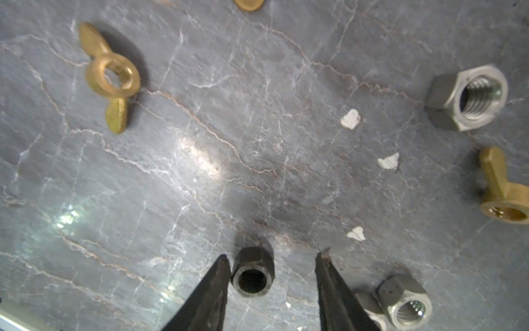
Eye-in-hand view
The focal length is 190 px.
the flatter silver nut at (366, 299) side relative to gripper (left/right): right
the brass wing nut at (107, 60) lateral displacement from the gripper axis (metres; use signs: + is right): -0.059
jaws-to-dark hex nut at (254, 274) translation (metres; use signs: + is right and up and forward): [-0.008, -0.009, +0.002]
